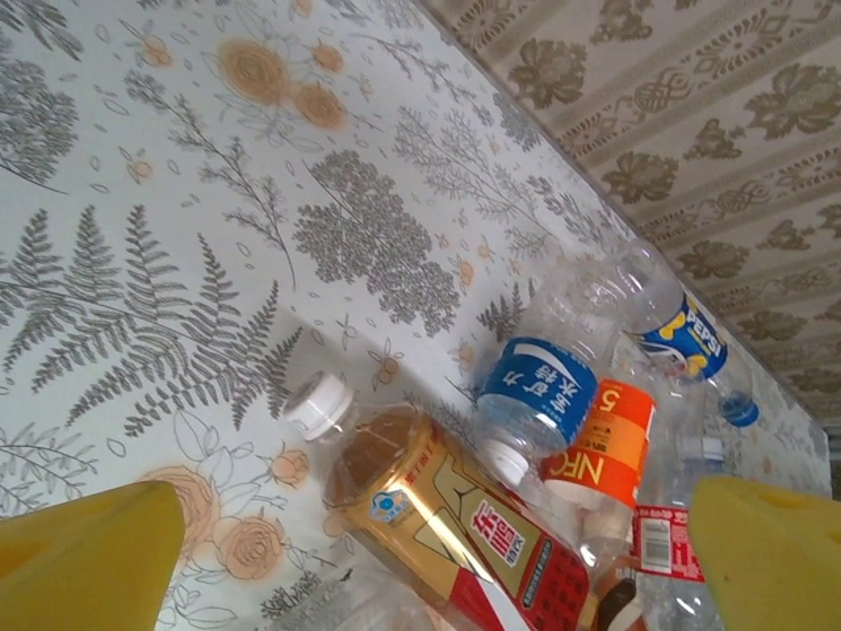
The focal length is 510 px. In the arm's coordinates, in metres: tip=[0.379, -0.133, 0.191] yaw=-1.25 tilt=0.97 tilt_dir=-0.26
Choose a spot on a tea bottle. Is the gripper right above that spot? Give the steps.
Tea bottle: pixel (447, 518)
Spot straight below the gripper: (188, 491)
Error right in the picture ≈ 0.095 m
Error up in the picture ≈ -0.014 m
Picture right, in the arm's axes = (cos(yaw), sin(yaw)) = (cos(-1.25), sin(-1.25)) = (0.315, -0.949)
Picture up, in the arm's axes = (-sin(yaw), cos(yaw)) = (0.949, 0.315)
Move = error right × picture right + error up × picture up = 0.095 × (0.315, -0.949) + (-0.014) × (0.949, 0.315) = (0.017, -0.095) m
Goal = tip + move = (0.379, -0.133) + (0.017, -0.095) = (0.396, -0.228) m
Distance to move = √(0.017² + (-0.095)²) = 0.097 m
Lined up (within 0.02 m)? 0.097 ≥ 0.02, so no
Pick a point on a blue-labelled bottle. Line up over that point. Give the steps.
Blue-labelled bottle: pixel (532, 395)
Spot straight below the gripper: (188, 491)
Error right in the picture ≈ 0.167 m
Error up in the picture ≈ 0.049 m
Picture right, in the arm's axes = (cos(yaw), sin(yaw)) = (cos(-1.25), sin(-1.25)) = (0.315, -0.949)
Picture up, in the arm's axes = (-sin(yaw), cos(yaw)) = (0.949, 0.315)
Move = error right × picture right + error up × picture up = 0.167 × (0.315, -0.949) + 0.049 × (0.949, 0.315) = (0.099, -0.143) m
Goal = tip + move = (0.379, -0.133) + (0.099, -0.143) = (0.478, -0.276) m
Distance to move = √(0.099² + (-0.143)²) = 0.174 m
Lined up already (within 0.02 m)? 0.174 ≥ 0.02, so no
